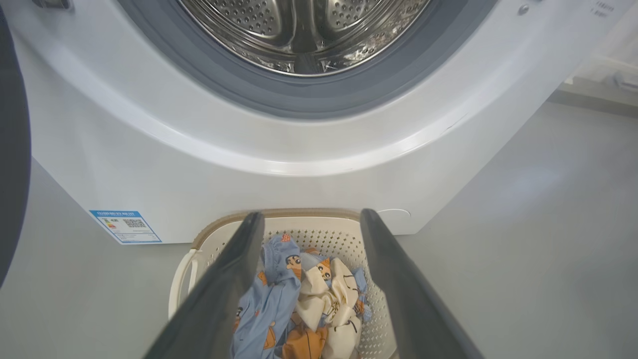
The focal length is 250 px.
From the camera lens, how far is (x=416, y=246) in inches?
21.31

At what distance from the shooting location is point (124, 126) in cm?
23.3

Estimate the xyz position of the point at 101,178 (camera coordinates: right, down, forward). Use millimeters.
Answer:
(-259, 6, 286)

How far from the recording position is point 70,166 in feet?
0.87

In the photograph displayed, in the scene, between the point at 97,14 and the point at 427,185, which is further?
the point at 427,185

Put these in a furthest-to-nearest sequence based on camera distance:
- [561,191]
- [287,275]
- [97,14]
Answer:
1. [561,191]
2. [287,275]
3. [97,14]

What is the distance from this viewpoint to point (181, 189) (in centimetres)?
32.0

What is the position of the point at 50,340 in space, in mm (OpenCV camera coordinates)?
(-397, 248, 334)

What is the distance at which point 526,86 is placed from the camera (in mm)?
259

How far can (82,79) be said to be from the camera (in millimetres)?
199

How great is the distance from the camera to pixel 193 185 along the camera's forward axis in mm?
317

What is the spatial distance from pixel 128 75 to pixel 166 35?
5.1 cm

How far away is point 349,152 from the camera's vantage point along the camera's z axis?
331 millimetres

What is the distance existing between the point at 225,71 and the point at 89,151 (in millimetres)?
169

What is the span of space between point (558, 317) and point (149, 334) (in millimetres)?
776

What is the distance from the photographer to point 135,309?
1.261ft

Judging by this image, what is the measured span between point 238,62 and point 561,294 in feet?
2.58

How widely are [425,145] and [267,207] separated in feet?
0.80

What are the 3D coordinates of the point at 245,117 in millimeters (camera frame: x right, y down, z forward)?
(-77, -61, 265)

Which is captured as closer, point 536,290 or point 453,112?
point 453,112

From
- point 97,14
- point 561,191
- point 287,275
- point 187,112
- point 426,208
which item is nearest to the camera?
point 97,14

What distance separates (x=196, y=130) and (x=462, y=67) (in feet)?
0.96

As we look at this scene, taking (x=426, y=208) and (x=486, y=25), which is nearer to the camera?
(x=486, y=25)
